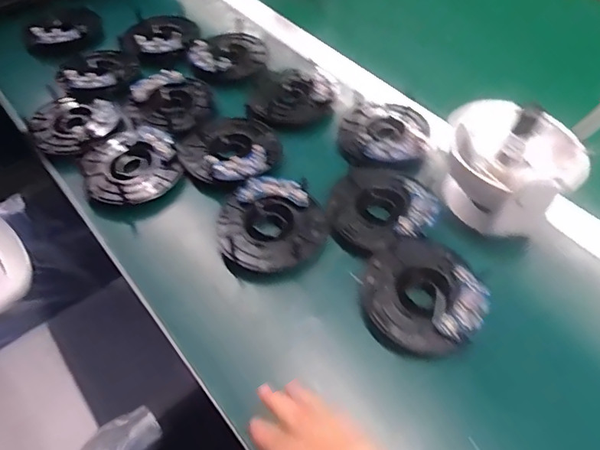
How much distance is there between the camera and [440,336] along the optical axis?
1.290 feet

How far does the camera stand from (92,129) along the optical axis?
53.2 centimetres

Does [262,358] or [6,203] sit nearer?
[262,358]

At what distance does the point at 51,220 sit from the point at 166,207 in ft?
1.031

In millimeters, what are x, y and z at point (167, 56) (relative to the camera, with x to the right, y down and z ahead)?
(-173, -220, 634)

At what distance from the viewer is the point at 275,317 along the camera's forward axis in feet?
1.413

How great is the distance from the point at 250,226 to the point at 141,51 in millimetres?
313

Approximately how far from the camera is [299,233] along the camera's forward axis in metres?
0.456

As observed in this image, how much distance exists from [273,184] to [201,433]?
0.289 m

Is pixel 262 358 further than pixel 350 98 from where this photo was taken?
No

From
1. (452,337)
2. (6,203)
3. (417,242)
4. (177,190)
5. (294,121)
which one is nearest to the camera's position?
(452,337)

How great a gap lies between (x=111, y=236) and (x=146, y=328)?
0.357 metres

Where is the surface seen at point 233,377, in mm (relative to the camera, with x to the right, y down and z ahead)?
(-57, 129, 412)

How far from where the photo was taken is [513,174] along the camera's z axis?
40.1cm

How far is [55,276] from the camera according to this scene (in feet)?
2.532

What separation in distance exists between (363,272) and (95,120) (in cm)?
33.8

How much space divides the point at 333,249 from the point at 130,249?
203 millimetres

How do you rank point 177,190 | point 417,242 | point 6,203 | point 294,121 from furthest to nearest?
1. point 6,203
2. point 294,121
3. point 177,190
4. point 417,242

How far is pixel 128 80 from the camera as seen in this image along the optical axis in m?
0.590

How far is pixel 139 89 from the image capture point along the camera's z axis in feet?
1.889

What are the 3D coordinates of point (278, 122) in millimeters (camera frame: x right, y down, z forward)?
(-24, -116, 551)

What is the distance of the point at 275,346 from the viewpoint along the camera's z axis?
41.9 centimetres
